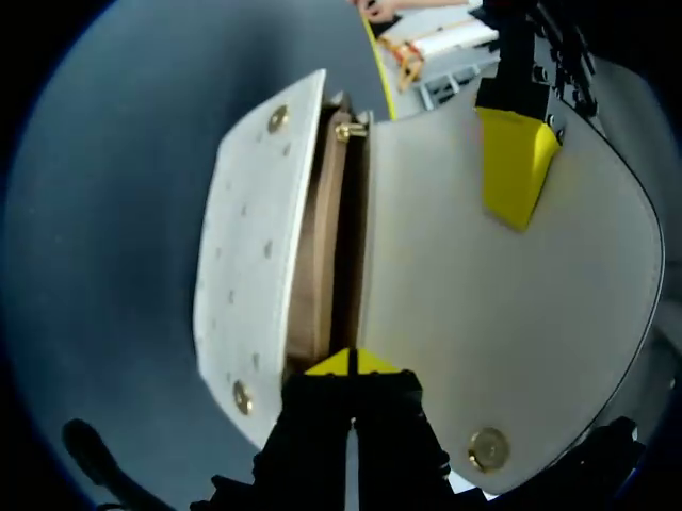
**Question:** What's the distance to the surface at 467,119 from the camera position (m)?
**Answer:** Close to 0.087 m.

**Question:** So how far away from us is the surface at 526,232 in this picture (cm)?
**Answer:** Close to 7.5 cm.

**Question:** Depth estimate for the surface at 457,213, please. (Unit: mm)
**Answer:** 101 mm, roughly.

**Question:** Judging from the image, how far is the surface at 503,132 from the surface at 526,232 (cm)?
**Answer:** roughly 4.3 cm

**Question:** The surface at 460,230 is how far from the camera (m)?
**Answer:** Its depth is about 0.100 m.

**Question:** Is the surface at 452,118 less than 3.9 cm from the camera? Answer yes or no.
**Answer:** no

